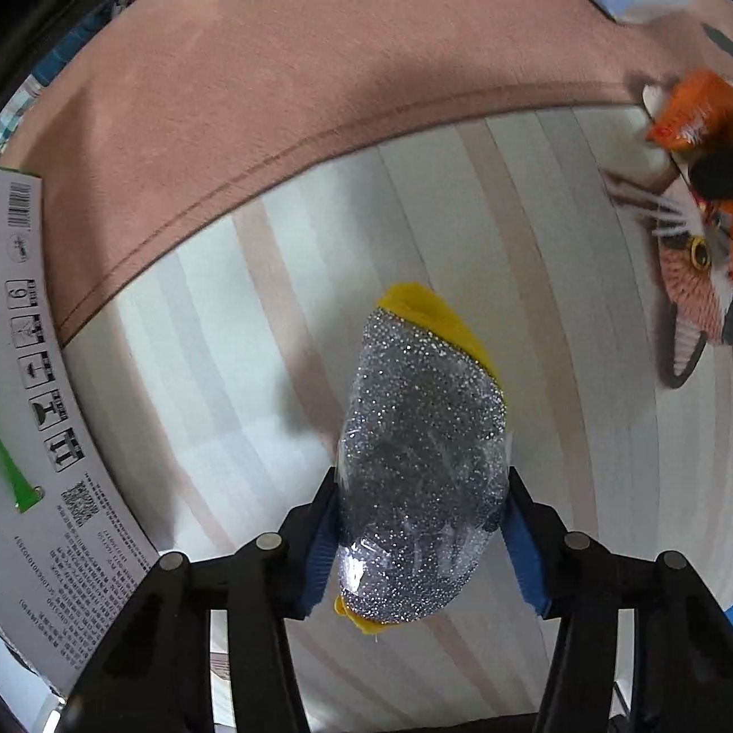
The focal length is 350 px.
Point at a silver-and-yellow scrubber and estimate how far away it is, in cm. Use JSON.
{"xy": [422, 455], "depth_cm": 9.1}
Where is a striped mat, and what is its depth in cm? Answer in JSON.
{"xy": [559, 281], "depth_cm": 10.8}
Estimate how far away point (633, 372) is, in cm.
11.8
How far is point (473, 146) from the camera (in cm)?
9.5
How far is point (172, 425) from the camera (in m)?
0.115
